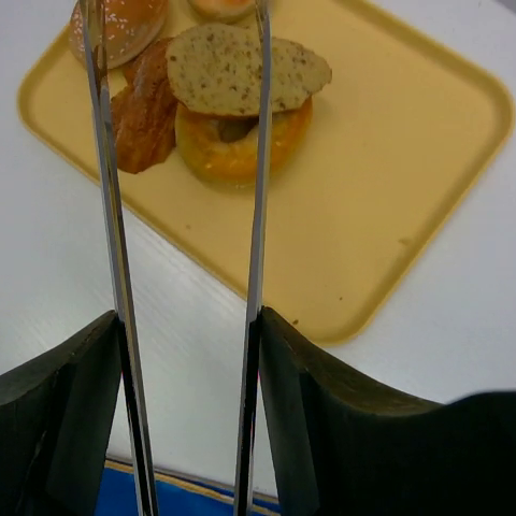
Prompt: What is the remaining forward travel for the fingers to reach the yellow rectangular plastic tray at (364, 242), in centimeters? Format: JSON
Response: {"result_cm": 11.2}

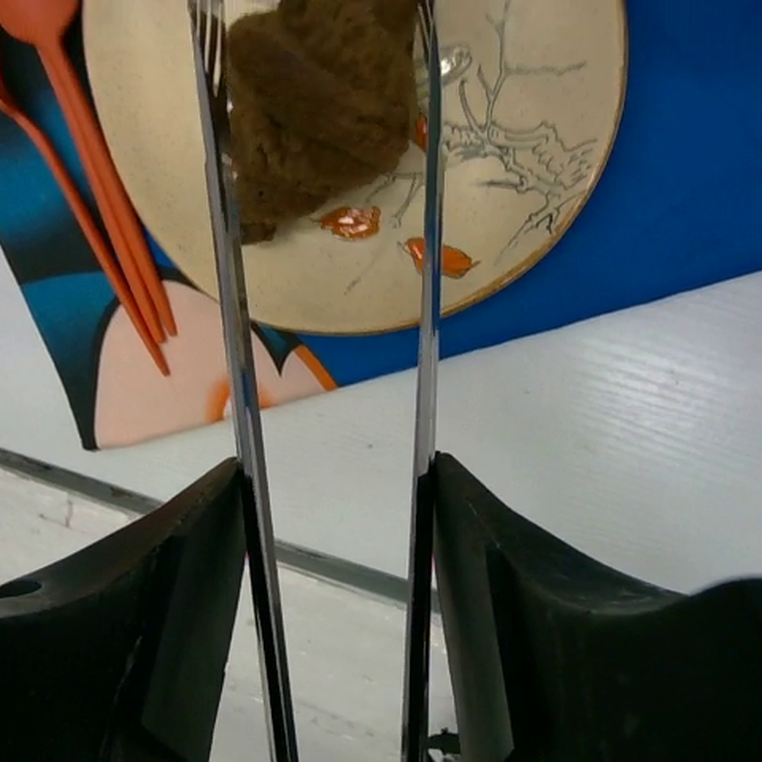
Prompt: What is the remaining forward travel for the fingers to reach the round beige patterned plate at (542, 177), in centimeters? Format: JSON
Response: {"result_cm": 12.3}

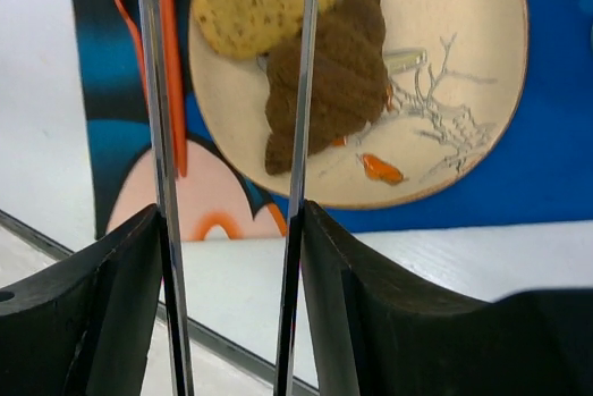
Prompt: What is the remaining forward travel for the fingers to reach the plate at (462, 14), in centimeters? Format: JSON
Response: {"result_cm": 14.9}

